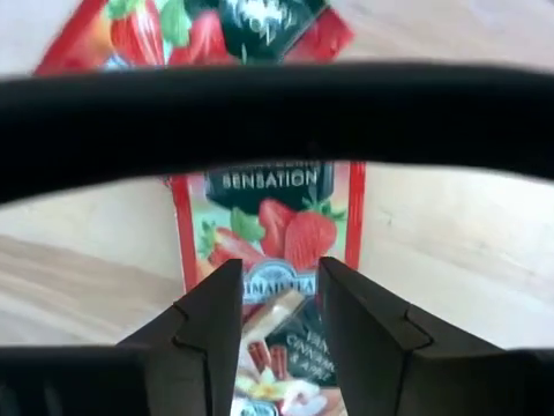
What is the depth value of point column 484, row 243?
0.145 metres

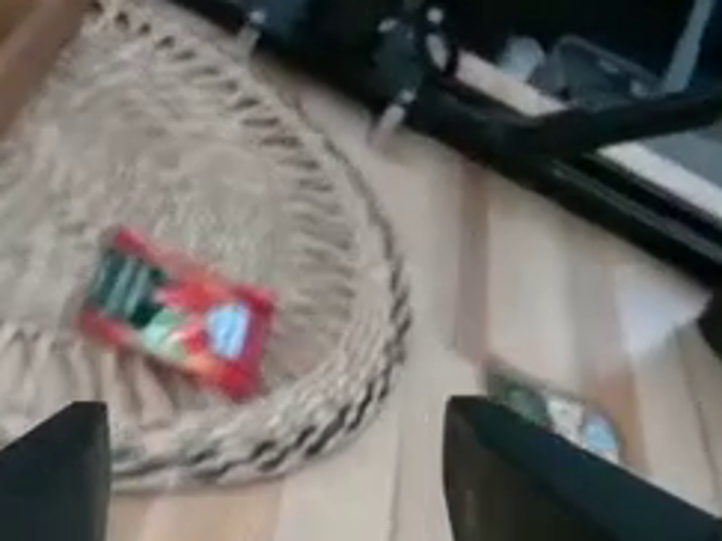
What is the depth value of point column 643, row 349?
0.587 metres

